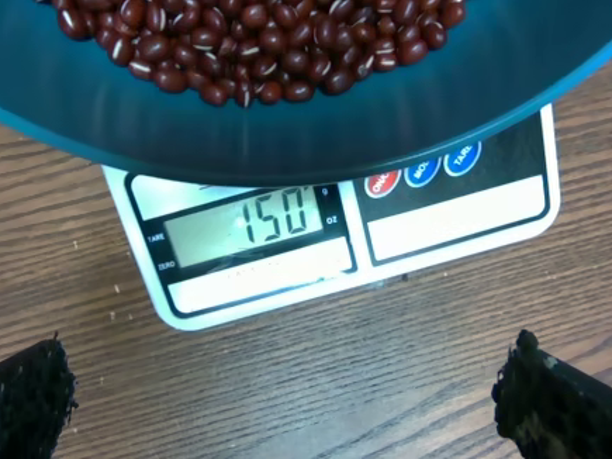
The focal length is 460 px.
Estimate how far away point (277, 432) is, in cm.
18.9
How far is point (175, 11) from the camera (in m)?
0.11
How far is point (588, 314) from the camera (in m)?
0.19
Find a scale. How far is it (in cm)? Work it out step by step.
Pixel: (245, 249)
Opposite edges: (132, 251), (559, 191)
Apparent size = √((559 − 132)² + (251 − 191)²) = 431 px
Real size ≈ 15.3 cm
Distance from the camera = focal length × real size ÷ apparent size = 460 × 15.3 ÷ 431 = 16.3 cm
